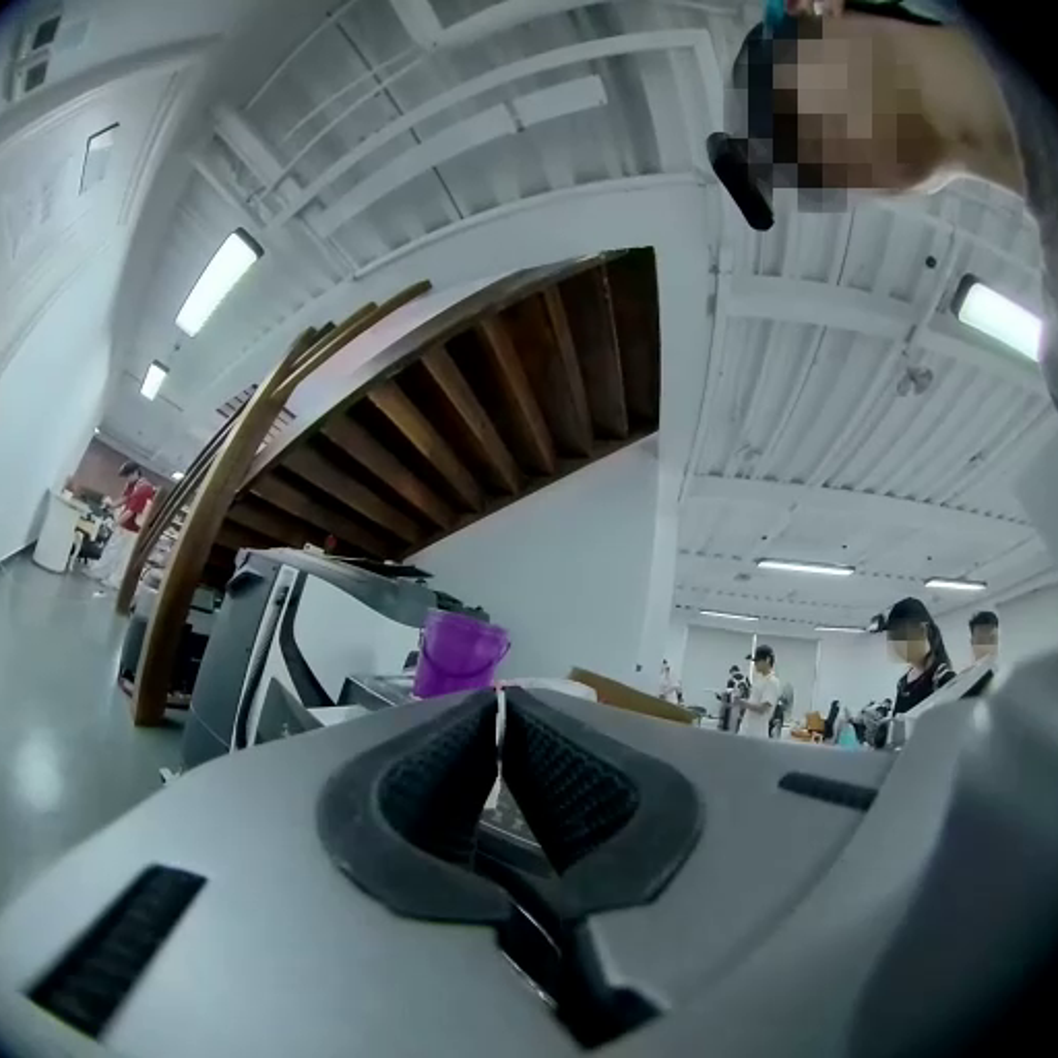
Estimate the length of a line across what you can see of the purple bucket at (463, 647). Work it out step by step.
Real size ≈ 13.4 cm
Edges: (420, 652), (496, 665)
Apparent size = √((496 − 420)² + (665 − 652)²) = 77 px
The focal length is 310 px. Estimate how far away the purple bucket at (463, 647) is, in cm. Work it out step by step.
Depth = focal length × real size ÷ apparent size = 310 × 13.4 ÷ 77 = 53.9 cm
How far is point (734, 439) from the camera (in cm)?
182.5
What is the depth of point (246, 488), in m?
1.355
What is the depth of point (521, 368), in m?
1.430
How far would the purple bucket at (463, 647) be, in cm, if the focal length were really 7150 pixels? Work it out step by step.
Depth = focal length × real size ÷ apparent size = 7150 × 13.4 ÷ 77 = 1244.3 cm
